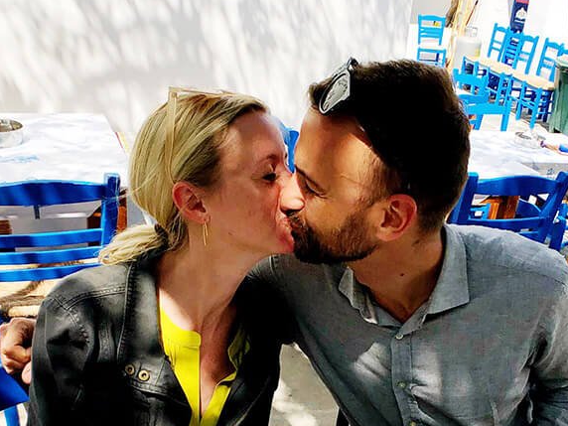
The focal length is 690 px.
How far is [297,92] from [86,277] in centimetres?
466

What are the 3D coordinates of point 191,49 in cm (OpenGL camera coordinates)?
(-69, 120, -552)

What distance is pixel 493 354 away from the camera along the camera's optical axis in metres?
1.75

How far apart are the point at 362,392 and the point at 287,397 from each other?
214 centimetres

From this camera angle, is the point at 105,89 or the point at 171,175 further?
the point at 105,89

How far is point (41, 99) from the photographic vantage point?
519cm

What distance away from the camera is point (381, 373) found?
1823 mm

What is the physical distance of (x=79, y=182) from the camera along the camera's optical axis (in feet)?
10.8

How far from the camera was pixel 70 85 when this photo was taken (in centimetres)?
523

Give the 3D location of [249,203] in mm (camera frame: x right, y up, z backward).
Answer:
(-75, 15, -1609)

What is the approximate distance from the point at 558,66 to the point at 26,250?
932cm

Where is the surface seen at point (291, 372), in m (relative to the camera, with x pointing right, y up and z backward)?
(0.05, -1.01, -4.23)

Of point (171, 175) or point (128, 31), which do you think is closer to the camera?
point (171, 175)

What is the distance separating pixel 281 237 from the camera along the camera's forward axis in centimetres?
166

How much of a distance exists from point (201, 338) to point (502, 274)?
2.61 ft

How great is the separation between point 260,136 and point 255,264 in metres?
0.31

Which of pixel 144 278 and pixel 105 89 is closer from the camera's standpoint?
pixel 144 278

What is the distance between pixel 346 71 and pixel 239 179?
368 millimetres

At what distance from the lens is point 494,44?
12.9 meters

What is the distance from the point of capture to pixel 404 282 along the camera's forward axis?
179cm

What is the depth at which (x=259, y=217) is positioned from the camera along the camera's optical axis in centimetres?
161
